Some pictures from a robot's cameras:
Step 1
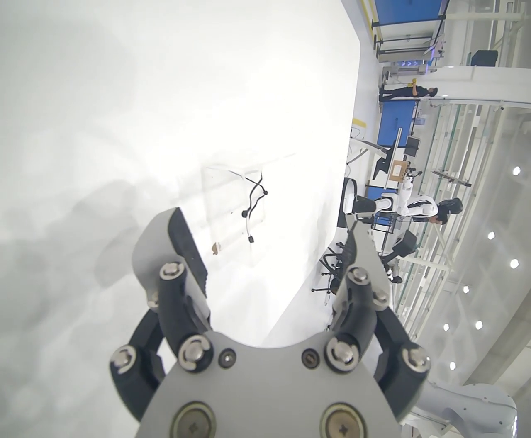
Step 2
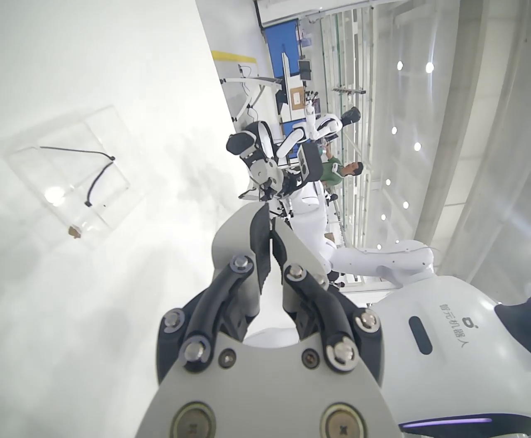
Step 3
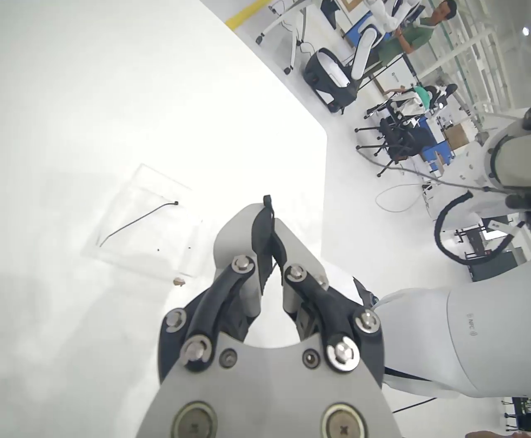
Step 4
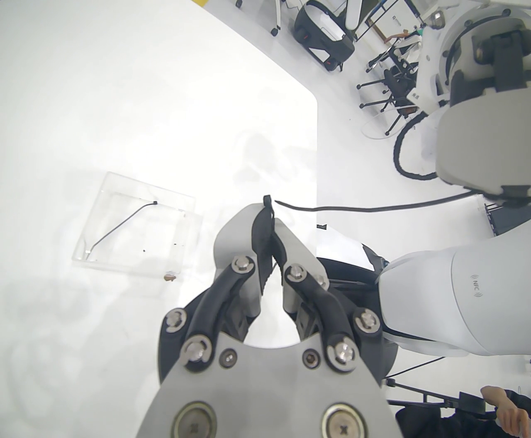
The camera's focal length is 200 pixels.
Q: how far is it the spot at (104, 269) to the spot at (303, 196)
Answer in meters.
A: 0.34 metres
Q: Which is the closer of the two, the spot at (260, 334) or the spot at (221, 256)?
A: the spot at (221, 256)
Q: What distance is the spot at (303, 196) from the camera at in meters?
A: 0.41 metres
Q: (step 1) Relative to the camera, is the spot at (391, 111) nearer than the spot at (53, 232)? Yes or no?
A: no
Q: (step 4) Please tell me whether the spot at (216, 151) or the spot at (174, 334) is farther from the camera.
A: the spot at (216, 151)
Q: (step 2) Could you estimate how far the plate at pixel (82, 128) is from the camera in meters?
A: 0.20 metres
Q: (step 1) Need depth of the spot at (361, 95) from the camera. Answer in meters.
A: 3.08 metres
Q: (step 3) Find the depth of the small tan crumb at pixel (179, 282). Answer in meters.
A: 0.22 metres
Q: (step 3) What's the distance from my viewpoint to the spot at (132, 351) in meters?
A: 0.17 metres
